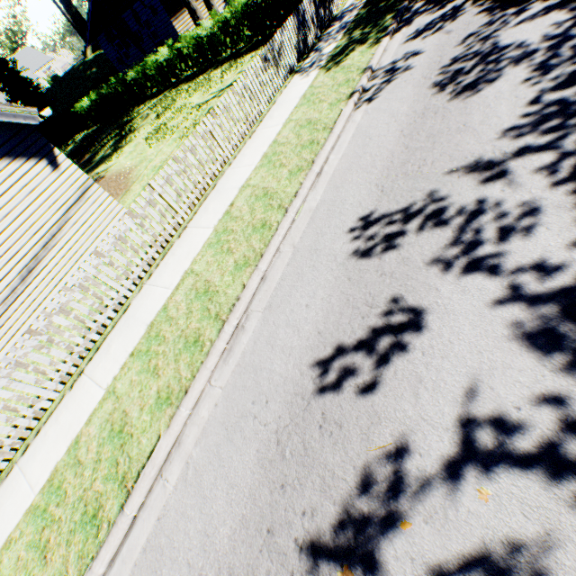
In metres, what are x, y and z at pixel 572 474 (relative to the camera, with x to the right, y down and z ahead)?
(2.31, 1.51, 2.33)

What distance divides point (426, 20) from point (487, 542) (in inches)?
456

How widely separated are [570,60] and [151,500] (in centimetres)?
943

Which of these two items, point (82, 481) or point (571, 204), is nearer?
point (571, 204)

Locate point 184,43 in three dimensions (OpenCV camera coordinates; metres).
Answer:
(-6.49, -15.38, 18.12)

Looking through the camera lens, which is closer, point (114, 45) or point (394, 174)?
point (394, 174)

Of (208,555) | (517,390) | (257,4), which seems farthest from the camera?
(257,4)

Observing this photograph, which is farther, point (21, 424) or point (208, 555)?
point (21, 424)

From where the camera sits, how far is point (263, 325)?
4672 millimetres

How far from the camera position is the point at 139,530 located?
371 cm

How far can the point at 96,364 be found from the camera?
5.94m

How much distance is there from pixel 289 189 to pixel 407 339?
4.21 metres

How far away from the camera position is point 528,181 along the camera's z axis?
3.96m

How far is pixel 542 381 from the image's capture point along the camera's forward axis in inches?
108

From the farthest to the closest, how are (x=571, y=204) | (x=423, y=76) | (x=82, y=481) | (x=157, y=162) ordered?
(x=157, y=162), (x=423, y=76), (x=82, y=481), (x=571, y=204)

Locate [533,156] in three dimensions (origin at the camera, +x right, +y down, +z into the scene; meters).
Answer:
(3.53, -1.90, 4.15)

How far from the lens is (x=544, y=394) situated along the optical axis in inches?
105

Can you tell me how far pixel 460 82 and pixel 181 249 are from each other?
276 inches

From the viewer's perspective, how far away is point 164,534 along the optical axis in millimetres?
3539

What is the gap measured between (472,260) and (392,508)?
9.73ft

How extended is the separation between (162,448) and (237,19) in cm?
2064

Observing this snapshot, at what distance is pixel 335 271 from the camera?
15.1 ft

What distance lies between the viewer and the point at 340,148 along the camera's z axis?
6.53 meters
